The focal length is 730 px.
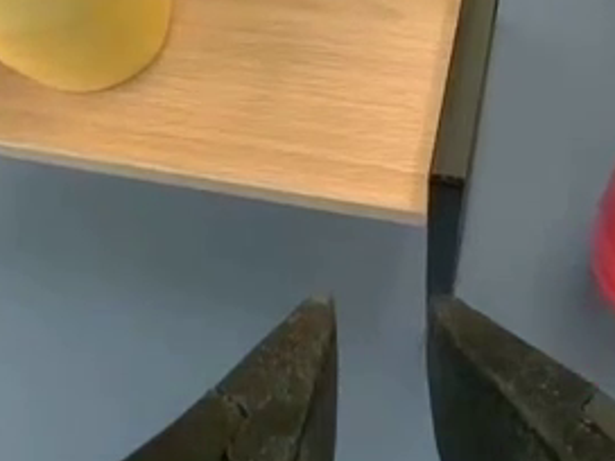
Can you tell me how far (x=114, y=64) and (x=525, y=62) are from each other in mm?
264

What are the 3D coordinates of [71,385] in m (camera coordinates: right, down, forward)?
(-0.123, 0.081, 0.387)

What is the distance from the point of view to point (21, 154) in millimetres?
277

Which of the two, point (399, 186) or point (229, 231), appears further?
point (229, 231)

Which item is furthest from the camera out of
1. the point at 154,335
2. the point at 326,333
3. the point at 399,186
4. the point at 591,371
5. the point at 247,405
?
the point at 154,335

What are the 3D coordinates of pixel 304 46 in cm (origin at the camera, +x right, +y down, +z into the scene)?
(-0.1, -6.9, 27.2)

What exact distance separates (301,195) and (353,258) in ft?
0.489

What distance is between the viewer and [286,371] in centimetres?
8.0

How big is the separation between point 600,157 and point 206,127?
0.787 feet

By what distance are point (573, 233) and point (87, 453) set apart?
0.902 ft

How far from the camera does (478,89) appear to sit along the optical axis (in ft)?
0.723

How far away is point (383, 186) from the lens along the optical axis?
0.811 ft

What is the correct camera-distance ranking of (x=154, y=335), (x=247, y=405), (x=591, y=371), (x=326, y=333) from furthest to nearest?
(x=154, y=335)
(x=591, y=371)
(x=326, y=333)
(x=247, y=405)

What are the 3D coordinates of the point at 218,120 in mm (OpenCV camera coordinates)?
(-32, -40, 264)

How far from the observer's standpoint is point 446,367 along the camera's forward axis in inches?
3.58

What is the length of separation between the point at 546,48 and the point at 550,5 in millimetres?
32

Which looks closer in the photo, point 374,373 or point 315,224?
point 374,373

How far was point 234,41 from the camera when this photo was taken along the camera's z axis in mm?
276

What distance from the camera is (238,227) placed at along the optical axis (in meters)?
0.410

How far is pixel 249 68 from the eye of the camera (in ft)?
0.890

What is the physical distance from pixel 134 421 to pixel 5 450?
6.8 cm

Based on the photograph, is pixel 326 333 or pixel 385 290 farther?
pixel 385 290

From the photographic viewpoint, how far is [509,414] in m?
0.071
